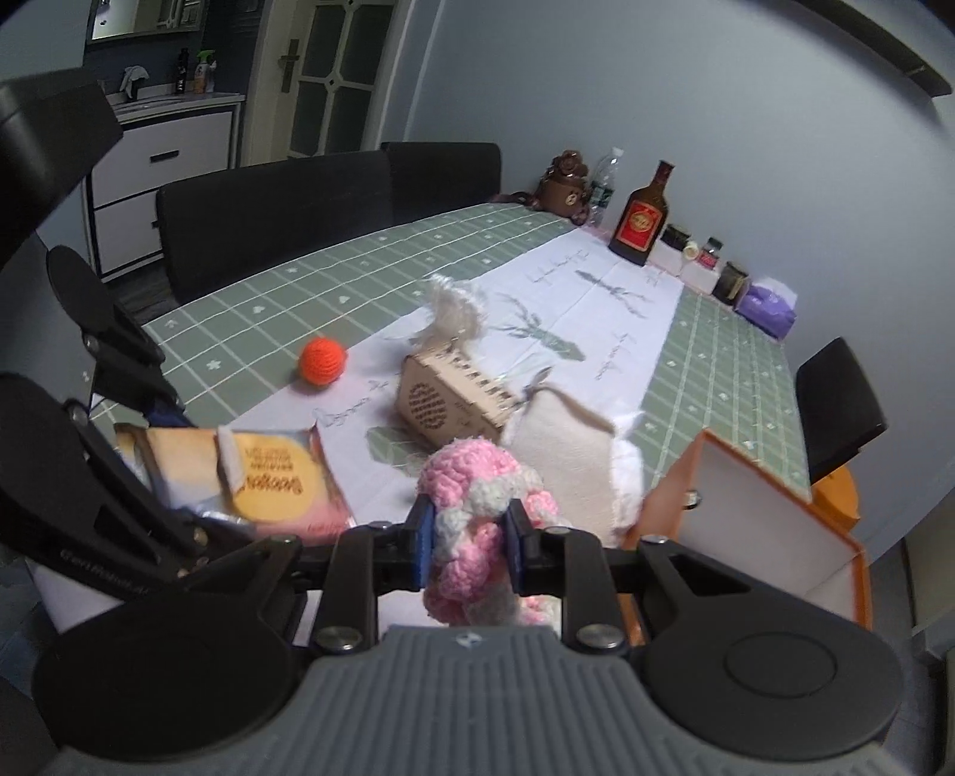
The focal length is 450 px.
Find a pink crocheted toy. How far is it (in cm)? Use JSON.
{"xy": [472, 478], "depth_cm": 13.9}
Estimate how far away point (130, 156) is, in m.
1.16
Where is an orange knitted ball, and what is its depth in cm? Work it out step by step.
Position in the image: (323, 359)
Edges: (311, 383), (333, 340)
Size in the image = √((333 - 311)² + (383 - 340)²) = 48 px
Actual size ≈ 4.4 cm
Distance from the camera = focal length · actual size / size in the image = 450 · 4.4 / 48 = 41.3 cm
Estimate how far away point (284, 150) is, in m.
1.66
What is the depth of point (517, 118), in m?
1.06
